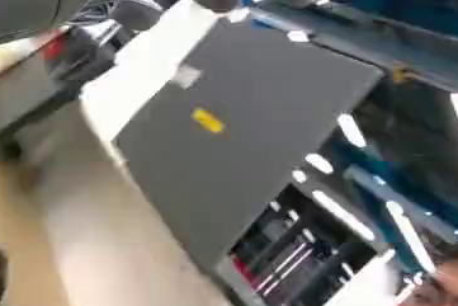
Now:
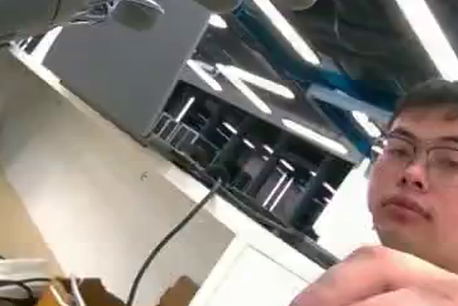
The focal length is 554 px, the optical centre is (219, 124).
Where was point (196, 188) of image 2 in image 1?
out of view
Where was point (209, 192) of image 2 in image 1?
out of view
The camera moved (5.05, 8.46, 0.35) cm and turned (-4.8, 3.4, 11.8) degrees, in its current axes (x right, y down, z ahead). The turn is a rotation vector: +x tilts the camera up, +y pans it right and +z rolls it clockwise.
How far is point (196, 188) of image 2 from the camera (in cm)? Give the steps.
In image 1: out of view, so can't triangulate
Depth by eye ≈ 50.5 cm
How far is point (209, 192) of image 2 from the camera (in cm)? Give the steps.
In image 1: out of view, so can't triangulate
Depth by eye ≈ 49.0 cm
